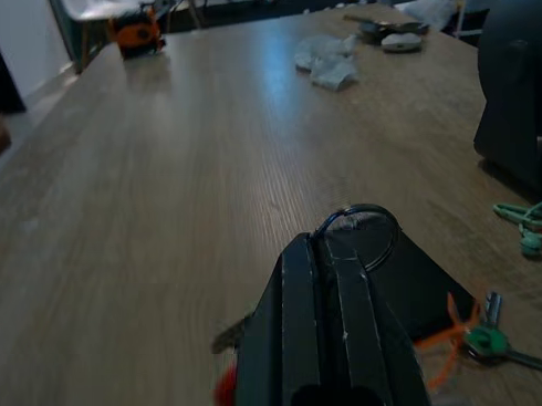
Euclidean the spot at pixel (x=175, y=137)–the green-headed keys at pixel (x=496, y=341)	0.389 m
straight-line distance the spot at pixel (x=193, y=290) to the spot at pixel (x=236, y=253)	0.042 m
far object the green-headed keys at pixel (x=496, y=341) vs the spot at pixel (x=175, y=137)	the spot at pixel (x=175, y=137)
